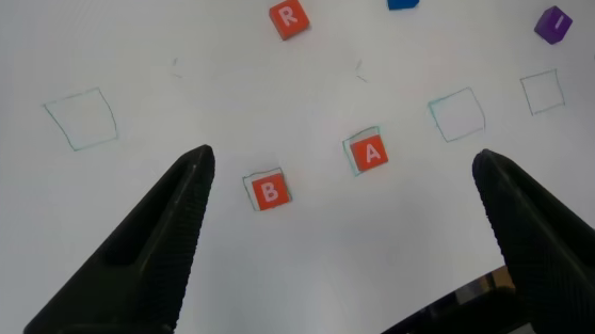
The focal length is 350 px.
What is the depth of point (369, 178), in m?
0.369
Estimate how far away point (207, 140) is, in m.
0.338
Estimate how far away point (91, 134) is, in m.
0.319
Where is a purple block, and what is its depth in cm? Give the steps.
Position in the image: (553, 24)
Edges: (542, 16), (565, 35)
Size in pixels = sqrt((565 - 542)**2 + (35 - 16)**2) = 30 px
Physical size ~ 3.5 cm
Depth = focal length * physical size / size in pixels = 350 * 3.5 / 30 = 40.8 cm
